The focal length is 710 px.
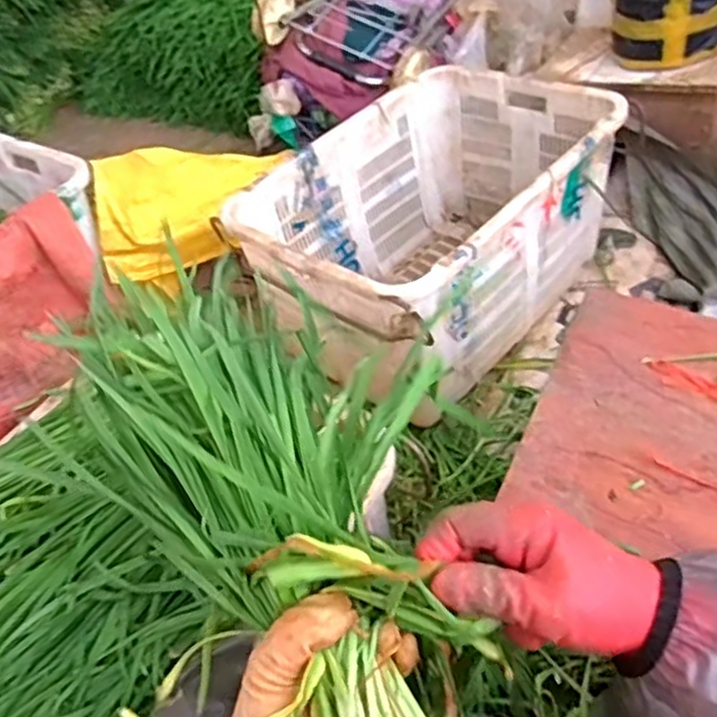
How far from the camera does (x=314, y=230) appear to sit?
147.8 centimetres

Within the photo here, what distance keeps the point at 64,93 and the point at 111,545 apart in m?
2.18

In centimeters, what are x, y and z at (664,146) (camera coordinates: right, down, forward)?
(68.2, -47.3, 157.8)

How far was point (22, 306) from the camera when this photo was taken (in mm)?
1271

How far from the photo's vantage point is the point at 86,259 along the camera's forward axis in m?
1.36

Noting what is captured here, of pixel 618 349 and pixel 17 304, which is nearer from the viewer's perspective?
pixel 618 349

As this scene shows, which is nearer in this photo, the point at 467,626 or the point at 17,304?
the point at 467,626

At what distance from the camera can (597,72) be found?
5.414 ft

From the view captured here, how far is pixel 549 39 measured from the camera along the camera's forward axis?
70.17 inches

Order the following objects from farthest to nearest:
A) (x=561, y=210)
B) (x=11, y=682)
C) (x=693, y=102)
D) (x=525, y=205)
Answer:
(x=693, y=102) > (x=561, y=210) > (x=525, y=205) > (x=11, y=682)

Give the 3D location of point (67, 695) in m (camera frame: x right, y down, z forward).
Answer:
(-0.252, 0.292, 0.610)

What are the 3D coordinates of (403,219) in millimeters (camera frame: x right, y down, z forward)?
(109, -339, 1722)

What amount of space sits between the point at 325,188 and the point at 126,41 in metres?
1.19

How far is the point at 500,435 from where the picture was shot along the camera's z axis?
124.5 cm

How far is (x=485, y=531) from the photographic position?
352 mm

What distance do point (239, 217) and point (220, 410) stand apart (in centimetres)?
93.3

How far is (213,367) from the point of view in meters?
0.45

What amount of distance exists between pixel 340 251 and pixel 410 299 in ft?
1.70

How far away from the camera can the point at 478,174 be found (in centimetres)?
174.2

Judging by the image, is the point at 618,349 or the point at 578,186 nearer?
the point at 618,349

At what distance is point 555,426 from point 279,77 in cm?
145.0

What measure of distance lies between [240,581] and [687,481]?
1.724ft

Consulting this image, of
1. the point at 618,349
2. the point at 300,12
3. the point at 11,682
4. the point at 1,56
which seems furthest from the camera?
the point at 1,56
